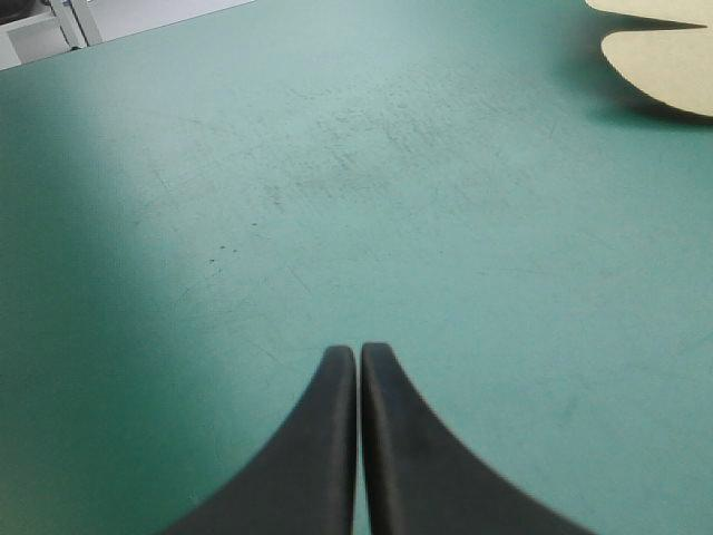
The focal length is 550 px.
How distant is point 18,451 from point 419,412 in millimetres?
286

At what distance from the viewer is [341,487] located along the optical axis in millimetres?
68

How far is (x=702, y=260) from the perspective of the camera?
34.4 cm

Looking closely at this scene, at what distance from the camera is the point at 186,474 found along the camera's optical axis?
0.899 feet

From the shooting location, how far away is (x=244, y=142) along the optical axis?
1.577 feet

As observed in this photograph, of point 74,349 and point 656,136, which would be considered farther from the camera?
point 656,136

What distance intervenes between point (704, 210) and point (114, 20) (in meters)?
1.47

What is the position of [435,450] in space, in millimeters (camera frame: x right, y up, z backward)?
(11, -29, -77)

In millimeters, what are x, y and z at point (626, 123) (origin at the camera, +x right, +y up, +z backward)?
(224, 96, -454)

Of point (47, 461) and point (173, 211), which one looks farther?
point (173, 211)

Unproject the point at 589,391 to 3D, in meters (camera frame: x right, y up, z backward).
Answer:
(0.123, -0.078, -0.287)

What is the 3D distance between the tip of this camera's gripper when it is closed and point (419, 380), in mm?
188

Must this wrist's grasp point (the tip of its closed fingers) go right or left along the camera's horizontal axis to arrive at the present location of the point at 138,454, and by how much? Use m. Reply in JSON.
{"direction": "left", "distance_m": 0.110}

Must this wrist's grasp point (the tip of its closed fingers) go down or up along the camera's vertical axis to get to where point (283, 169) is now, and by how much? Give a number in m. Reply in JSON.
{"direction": "up", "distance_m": 0.089}

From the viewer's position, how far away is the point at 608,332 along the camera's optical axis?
311 millimetres

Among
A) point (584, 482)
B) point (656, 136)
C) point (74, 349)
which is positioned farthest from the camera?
point (656, 136)

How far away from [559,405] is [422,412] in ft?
0.74

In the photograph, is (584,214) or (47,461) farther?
(584,214)

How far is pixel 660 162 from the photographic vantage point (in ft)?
1.36

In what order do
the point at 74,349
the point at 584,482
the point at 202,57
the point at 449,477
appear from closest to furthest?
the point at 449,477, the point at 584,482, the point at 74,349, the point at 202,57

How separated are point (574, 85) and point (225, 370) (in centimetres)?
39.4

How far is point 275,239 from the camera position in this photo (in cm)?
38.8

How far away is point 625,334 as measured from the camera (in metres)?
0.31

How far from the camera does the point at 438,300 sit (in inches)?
13.28

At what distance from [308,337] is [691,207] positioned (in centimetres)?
27.3

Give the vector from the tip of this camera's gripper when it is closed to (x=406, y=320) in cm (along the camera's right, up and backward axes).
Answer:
(3.1, -1.7, -20.8)

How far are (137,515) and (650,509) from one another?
233 millimetres
